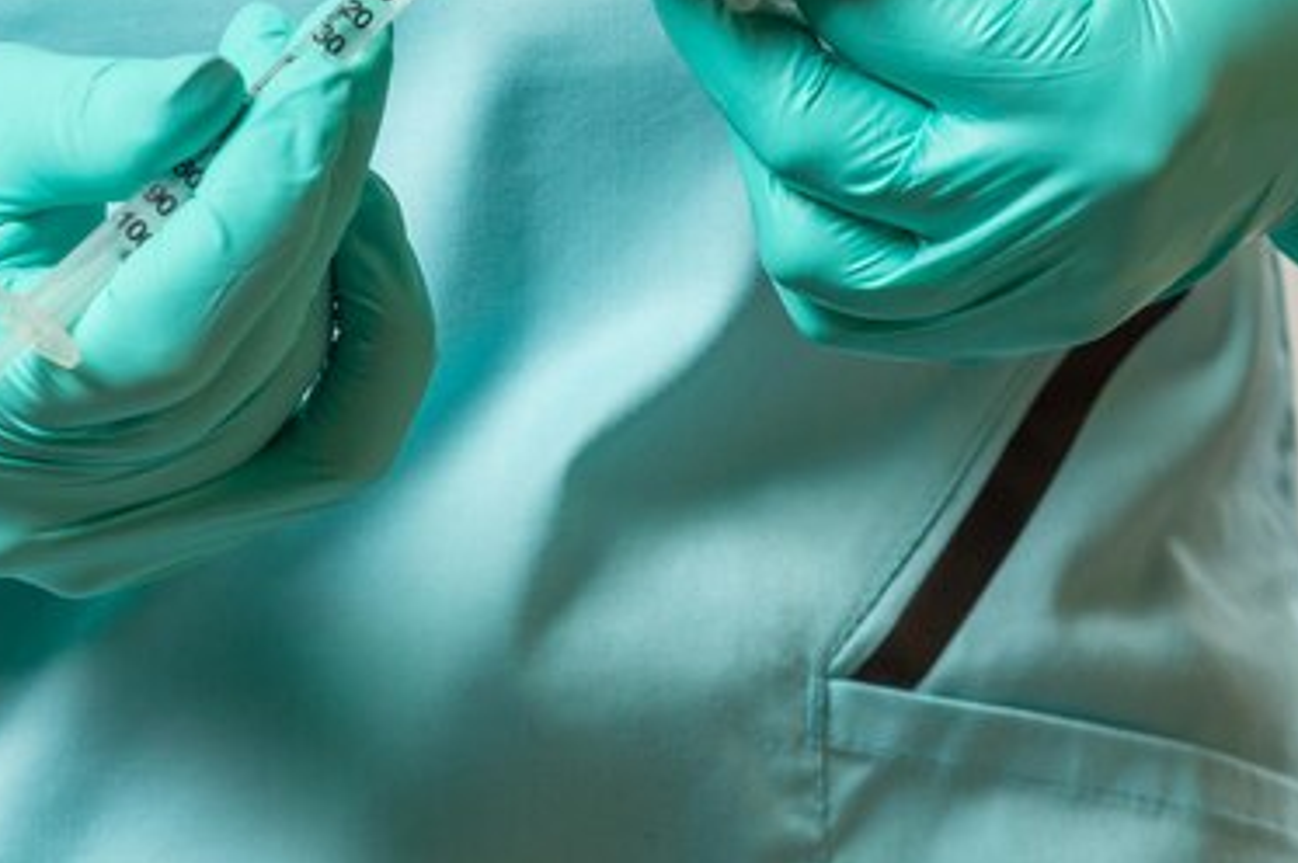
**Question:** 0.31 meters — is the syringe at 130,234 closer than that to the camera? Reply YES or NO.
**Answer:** NO

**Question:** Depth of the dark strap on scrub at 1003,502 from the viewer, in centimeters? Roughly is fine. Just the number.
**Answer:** 82

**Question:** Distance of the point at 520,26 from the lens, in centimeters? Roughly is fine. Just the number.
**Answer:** 77

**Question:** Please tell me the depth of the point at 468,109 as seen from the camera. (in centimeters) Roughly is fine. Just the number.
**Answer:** 78

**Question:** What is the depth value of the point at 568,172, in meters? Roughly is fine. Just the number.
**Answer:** 0.78

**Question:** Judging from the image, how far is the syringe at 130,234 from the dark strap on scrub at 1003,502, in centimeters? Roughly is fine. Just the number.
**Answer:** 21

